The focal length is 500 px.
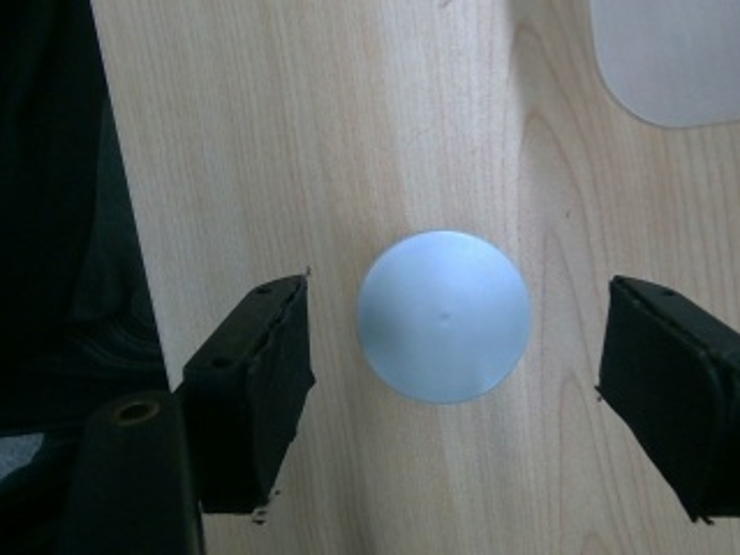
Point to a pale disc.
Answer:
(445, 315)

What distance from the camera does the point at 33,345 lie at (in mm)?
280

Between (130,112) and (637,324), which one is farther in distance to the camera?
(130,112)

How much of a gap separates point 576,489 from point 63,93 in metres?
0.265

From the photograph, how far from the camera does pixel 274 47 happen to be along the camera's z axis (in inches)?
6.42

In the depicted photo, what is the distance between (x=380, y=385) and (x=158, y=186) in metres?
0.097

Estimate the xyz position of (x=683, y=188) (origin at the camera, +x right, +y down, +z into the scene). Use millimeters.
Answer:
(106, -30, 161)

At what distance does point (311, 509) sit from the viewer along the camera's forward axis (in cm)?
17.4

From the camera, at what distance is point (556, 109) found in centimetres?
16.0

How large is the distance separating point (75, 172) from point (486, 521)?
0.761 ft

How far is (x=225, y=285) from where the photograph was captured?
17.0 cm

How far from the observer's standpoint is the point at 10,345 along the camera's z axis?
0.271 m

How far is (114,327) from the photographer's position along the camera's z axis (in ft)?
0.933

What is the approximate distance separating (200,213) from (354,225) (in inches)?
1.99

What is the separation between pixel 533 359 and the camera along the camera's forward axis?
0.549 feet

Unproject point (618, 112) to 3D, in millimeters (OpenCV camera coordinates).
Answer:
(83, -55, 160)

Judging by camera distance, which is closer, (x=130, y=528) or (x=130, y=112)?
(x=130, y=528)

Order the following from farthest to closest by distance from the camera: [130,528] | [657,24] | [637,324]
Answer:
1. [657,24]
2. [637,324]
3. [130,528]
